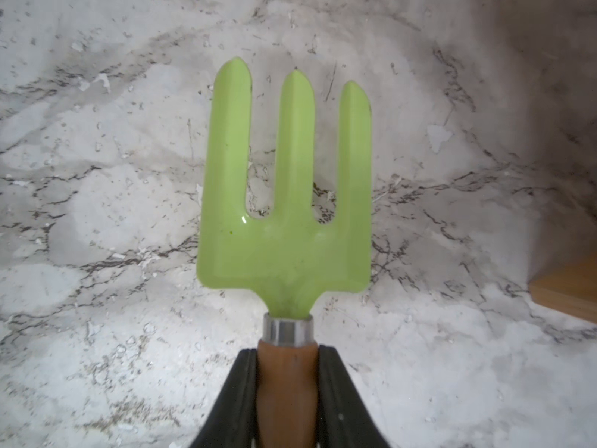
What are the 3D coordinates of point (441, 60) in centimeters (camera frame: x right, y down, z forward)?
(8.1, -8.7, 15.1)

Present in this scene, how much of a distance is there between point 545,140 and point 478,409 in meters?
0.16

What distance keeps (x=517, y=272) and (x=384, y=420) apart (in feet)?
0.38

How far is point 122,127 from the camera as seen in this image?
124 mm

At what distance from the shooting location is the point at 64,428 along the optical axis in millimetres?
128

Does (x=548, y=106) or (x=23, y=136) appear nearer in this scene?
(x=23, y=136)

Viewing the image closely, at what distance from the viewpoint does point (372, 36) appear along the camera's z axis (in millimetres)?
144

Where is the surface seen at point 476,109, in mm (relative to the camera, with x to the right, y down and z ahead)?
(103, -62, 156)

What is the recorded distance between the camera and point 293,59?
0.14 meters

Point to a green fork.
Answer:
[287,186]

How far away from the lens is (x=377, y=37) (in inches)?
5.67

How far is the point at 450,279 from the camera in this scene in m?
0.16

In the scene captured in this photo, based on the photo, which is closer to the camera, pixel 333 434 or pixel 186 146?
pixel 333 434

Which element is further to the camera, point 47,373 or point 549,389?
point 549,389

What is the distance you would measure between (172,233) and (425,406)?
178 millimetres

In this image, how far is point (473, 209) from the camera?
0.519 ft

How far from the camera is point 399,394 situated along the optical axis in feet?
0.51

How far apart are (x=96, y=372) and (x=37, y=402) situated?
0.112 ft
